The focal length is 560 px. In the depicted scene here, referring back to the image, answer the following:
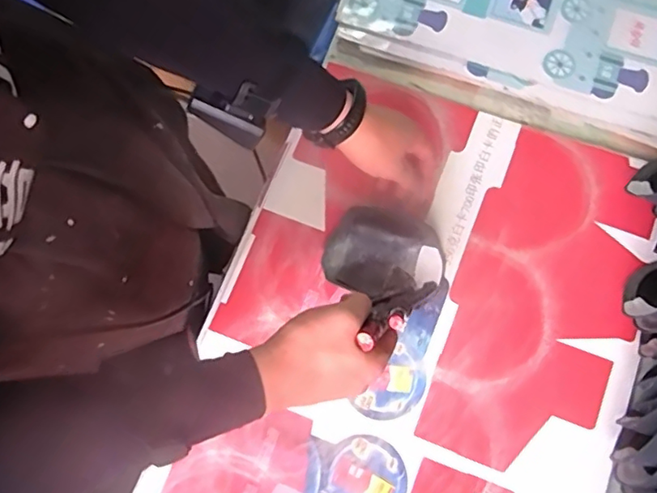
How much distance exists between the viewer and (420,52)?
0.704m

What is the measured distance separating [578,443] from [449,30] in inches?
20.27

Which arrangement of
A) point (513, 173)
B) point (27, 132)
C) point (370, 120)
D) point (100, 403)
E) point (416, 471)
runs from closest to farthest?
point (27, 132)
point (100, 403)
point (370, 120)
point (416, 471)
point (513, 173)

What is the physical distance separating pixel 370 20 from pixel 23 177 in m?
0.525

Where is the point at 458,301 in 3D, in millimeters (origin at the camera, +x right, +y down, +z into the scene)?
(149, 62, 633)

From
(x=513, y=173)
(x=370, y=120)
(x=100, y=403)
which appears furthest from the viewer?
(x=513, y=173)

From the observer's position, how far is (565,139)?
0.666m

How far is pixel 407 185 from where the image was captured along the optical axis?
570 millimetres

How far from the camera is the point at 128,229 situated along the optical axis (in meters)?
0.441

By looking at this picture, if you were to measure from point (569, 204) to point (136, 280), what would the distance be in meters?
0.480

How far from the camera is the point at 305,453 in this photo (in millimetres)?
615

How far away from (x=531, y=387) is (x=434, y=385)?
107 mm

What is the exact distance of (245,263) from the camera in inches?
26.31

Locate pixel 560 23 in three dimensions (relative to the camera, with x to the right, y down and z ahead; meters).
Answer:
(0.300, -0.288, 0.708)

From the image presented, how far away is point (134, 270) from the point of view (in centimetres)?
45.6

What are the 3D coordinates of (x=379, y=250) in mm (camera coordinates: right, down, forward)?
(59, 4, 644)

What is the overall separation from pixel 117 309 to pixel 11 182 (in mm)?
176

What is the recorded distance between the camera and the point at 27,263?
396 mm

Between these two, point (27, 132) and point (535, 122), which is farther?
point (535, 122)

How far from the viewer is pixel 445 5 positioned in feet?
2.362

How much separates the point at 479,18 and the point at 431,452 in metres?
0.536

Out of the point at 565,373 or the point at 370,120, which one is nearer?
the point at 370,120

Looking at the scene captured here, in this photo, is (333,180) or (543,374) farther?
(333,180)
